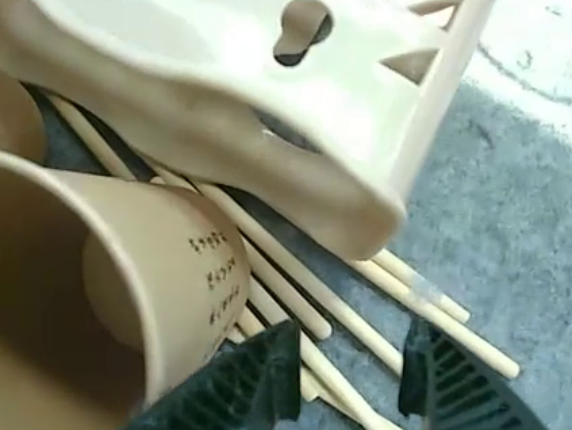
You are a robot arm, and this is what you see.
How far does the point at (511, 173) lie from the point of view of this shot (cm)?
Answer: 21.2 cm.
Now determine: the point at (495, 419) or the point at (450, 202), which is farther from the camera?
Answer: The point at (450, 202).
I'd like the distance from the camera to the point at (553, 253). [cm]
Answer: 20.6 cm.
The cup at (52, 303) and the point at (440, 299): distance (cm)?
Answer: 12.0 cm.
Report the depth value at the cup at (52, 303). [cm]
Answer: 18.3 cm.
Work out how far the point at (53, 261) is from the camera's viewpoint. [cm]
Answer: 18.4 cm.
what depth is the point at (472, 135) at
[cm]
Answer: 21.5 cm.
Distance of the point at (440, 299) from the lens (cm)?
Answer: 20.0 cm.
